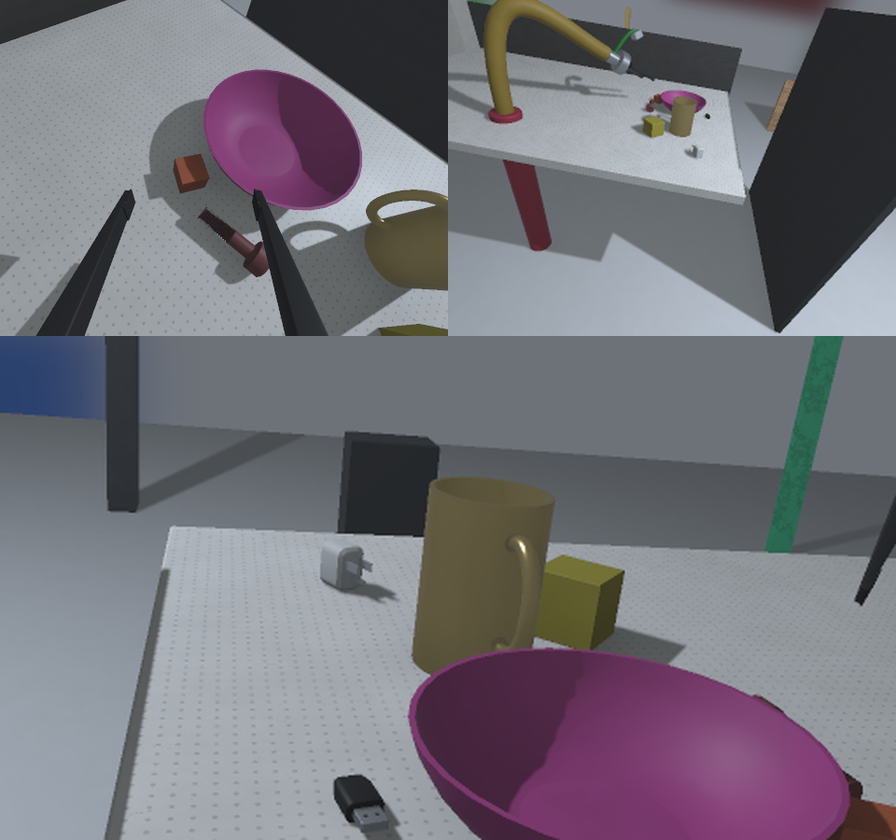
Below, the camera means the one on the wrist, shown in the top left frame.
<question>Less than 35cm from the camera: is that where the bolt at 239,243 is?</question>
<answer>Yep.</answer>
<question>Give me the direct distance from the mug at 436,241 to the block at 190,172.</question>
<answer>Roughly 22.3cm.</answer>
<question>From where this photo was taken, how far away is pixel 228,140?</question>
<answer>Roughly 28.3cm.</answer>
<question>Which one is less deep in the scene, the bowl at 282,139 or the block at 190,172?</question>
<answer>The block.</answer>
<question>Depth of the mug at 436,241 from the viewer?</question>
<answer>Roughly 21.2cm.</answer>
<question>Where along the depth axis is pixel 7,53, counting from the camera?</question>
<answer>Roughly 26.1cm.</answer>
